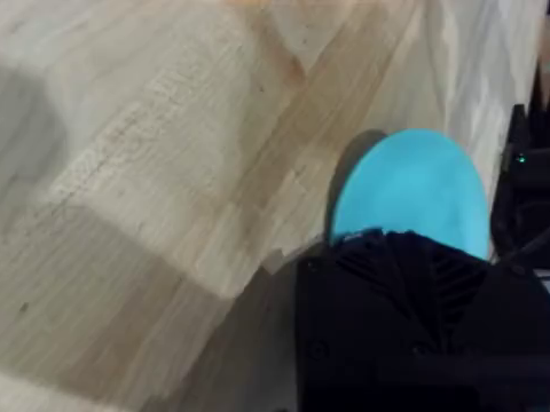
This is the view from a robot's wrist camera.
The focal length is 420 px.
**Question:** Work out how far the plate @ (414, 189) is from the camera's viewpoint.
[A] 808 mm
[B] 411 mm
[C] 107 mm
[D] 209 mm
**Answer:** [D] 209 mm

**Question:** Could you estimate how far the surface at (32, 55) is from the camera?
[A] 99 mm
[B] 54 mm
**Answer:** [A] 99 mm

**Question:** For this image, determine the depth of the surface at (83, 169).
[A] 107 mm
[B] 49 mm
**Answer:** [A] 107 mm

**Question:** Hey, which is nearer the camera, the surface at (505, 16) or the surface at (146, 45)?
[A] the surface at (505, 16)
[B] the surface at (146, 45)
**Answer:** [B] the surface at (146, 45)

**Question:** depth of the surface at (28, 345)
[A] 50 mm
[B] 357 mm
[C] 97 mm
[D] 186 mm
**Answer:** [C] 97 mm

**Question:** Let me know the depth of the surface at (33, 31).
[A] 99 mm
[B] 51 mm
**Answer:** [A] 99 mm

